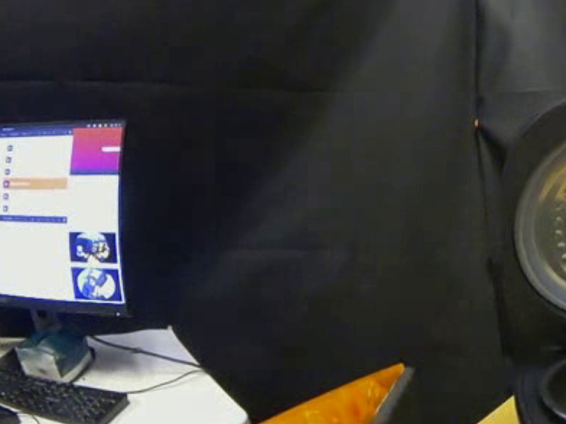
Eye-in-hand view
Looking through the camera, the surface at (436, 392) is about 891 millimeters away.
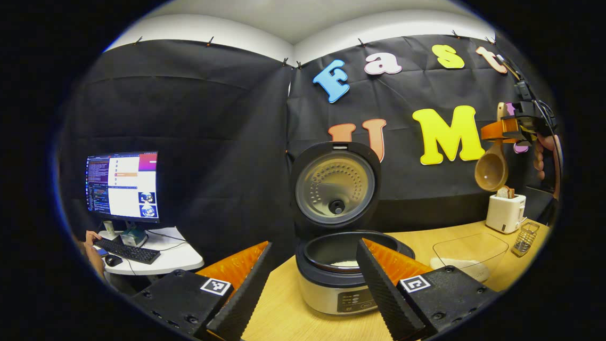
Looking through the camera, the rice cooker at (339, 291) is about 188 millimeters away.
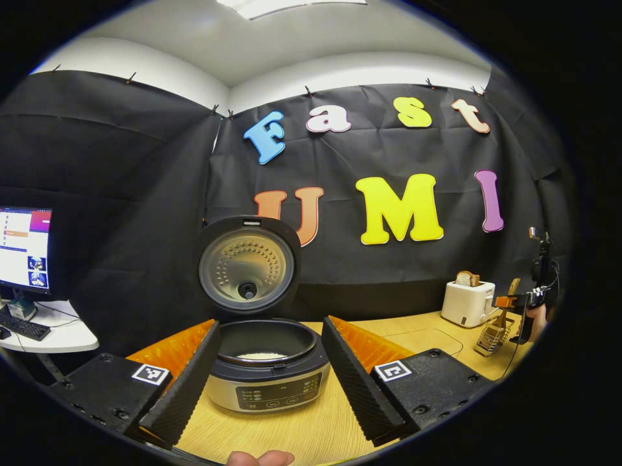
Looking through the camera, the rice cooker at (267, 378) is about 191 millimeters away.
